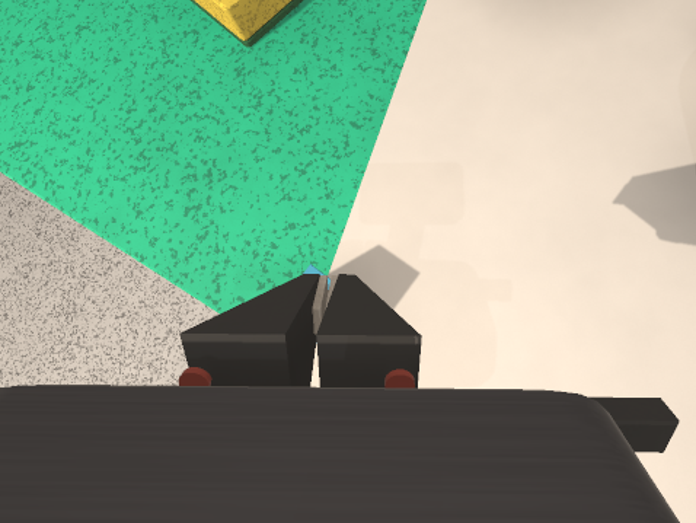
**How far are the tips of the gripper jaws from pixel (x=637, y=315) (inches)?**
6.9 in

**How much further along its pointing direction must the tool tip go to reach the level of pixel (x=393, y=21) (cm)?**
22.8 cm

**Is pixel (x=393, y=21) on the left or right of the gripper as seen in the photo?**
right

